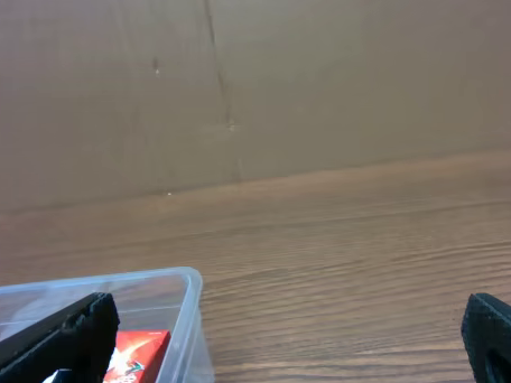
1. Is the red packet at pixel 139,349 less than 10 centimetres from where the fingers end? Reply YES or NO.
NO
